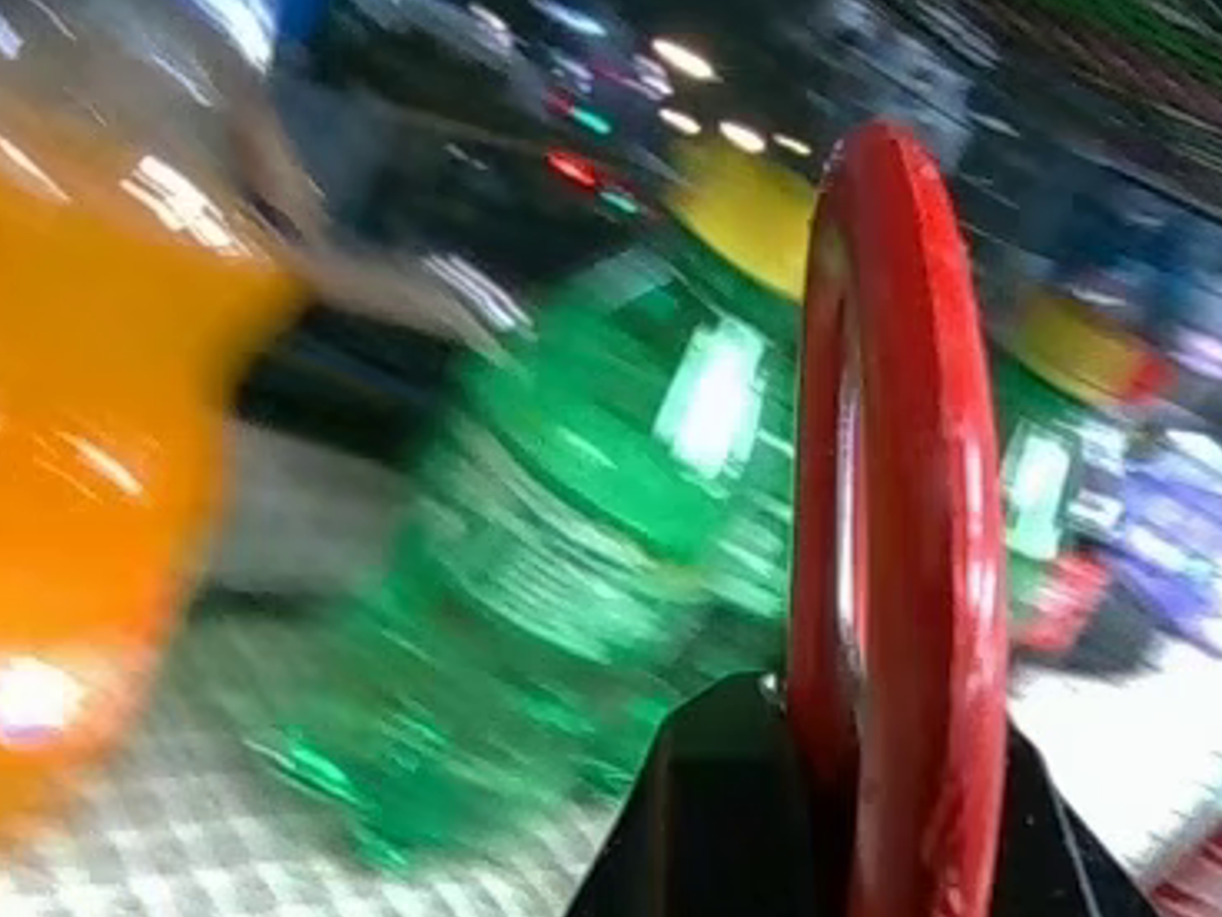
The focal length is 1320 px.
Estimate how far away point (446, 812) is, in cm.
27.9
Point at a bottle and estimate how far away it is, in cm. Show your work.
Position in the image: (602, 493)
Edges: (460, 402), (705, 631)
Apparent span = √((705 − 460)² + (631 − 402)²) = 335 px
Real span ≈ 6.5 cm
Depth = focal length × real span / apparent span = 1320 × 6.5 / 335 = 25.6 cm
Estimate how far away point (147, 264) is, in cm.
17.8
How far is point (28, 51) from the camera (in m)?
0.172
